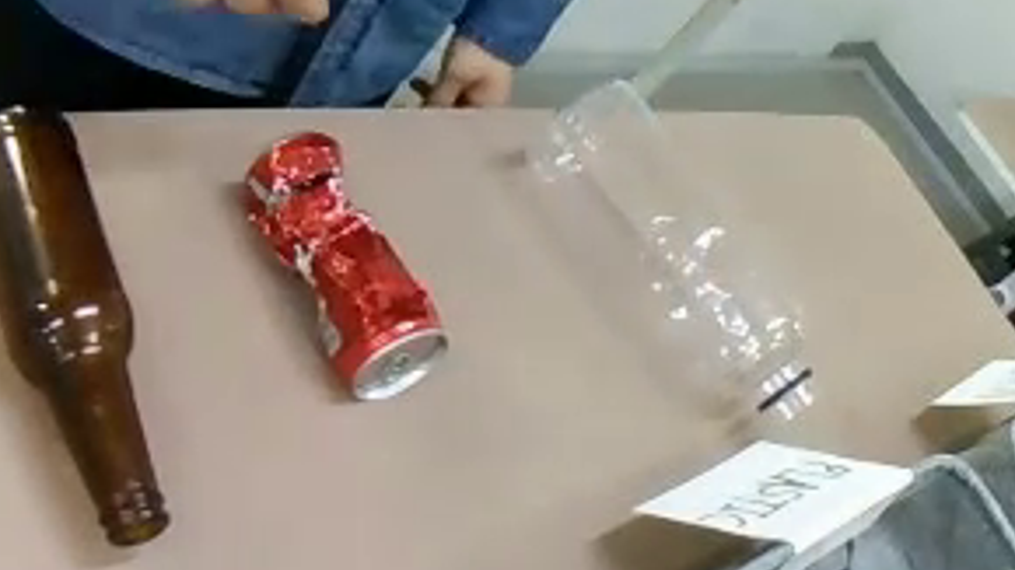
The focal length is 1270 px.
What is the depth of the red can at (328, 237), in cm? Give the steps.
Physical size ≈ 13.9 cm
Endpoints: (277, 142), (410, 388)
Size in the image = sqrt((410 - 277)^2 + (388 - 142)^2) = 280 px
Distance from the camera = focal length * physical size / size in the image = 1270 * 13.9 / 280 = 63.0 cm
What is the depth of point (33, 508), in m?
0.449
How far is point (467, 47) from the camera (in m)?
0.812
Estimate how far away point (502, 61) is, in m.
0.827
